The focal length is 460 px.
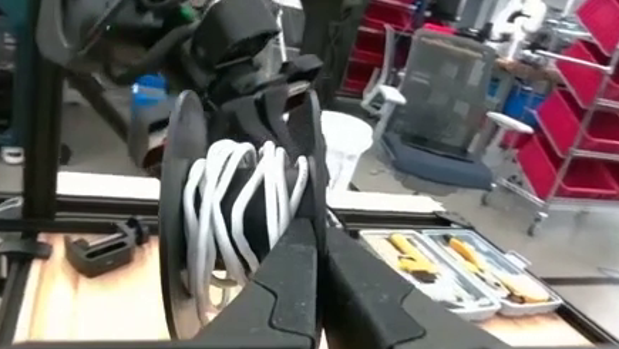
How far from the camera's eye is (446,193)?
2410mm

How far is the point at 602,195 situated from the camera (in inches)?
128.73

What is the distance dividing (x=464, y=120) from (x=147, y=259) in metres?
2.379

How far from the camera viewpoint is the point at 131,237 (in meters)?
0.567

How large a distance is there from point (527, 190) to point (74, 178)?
127.11 inches

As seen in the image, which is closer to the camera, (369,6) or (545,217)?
(545,217)

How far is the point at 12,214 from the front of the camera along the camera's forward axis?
0.551 meters

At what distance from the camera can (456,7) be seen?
468.4cm

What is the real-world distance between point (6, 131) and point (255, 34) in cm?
234.8

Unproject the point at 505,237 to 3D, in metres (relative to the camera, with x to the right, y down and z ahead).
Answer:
(1.221, 0.390, 2.984)

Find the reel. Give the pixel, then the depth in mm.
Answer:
(229,227), 114 mm

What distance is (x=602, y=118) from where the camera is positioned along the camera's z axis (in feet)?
10.309

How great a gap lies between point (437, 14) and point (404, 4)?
347 millimetres

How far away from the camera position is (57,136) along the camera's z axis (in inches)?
20.99

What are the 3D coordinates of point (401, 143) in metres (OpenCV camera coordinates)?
(0.473, -0.163, 2.424)

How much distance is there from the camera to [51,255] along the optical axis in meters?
0.537

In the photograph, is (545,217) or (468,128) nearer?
(468,128)
